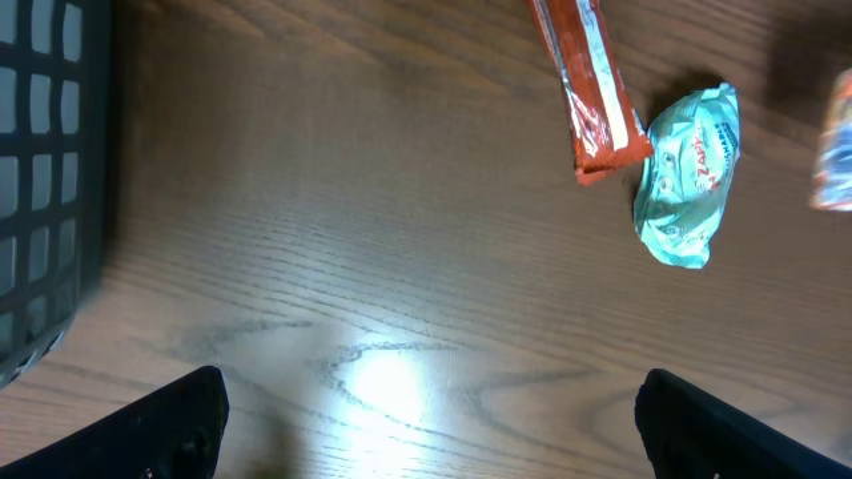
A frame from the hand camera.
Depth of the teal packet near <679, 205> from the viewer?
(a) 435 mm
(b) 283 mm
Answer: (b)
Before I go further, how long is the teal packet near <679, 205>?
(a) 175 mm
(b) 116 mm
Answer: (b)
